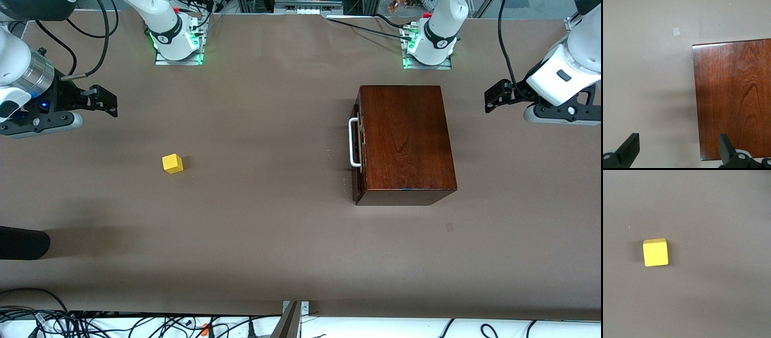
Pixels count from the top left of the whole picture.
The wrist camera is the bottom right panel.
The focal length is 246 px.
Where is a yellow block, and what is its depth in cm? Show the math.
Location: (656, 252)
Edges: (643, 253), (667, 251)
Size in pixels = √((667 - 643)² + (253 - 251)²) = 24 px
True size ≈ 5.2 cm
Depth = focal length · true size / size in pixels = 246 · 5.2 / 24 = 53.3 cm
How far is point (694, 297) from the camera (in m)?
0.593
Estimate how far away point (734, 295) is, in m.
0.592
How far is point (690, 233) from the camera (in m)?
0.556
